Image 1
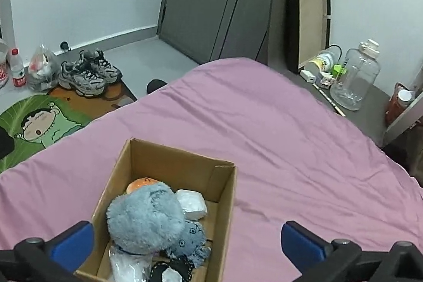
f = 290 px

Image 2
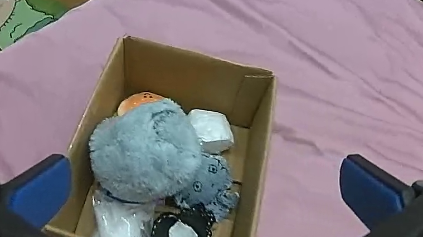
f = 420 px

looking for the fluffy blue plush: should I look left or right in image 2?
left
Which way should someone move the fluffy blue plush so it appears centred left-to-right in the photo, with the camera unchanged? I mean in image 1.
right
